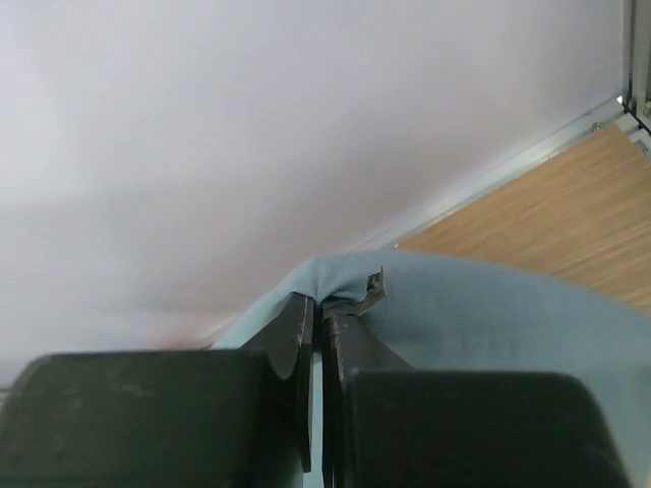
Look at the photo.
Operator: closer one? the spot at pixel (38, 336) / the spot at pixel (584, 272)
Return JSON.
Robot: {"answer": "spot at pixel (584, 272)"}
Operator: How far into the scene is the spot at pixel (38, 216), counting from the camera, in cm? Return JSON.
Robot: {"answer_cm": 44.1}
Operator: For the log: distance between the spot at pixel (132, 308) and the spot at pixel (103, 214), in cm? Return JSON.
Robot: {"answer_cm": 26.2}
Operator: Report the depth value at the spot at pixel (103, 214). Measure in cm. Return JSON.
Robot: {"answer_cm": 46.4}
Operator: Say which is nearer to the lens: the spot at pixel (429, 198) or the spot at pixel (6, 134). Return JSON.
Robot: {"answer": "spot at pixel (6, 134)"}
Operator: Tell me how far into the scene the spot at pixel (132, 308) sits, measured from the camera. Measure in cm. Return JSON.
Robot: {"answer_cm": 67.1}
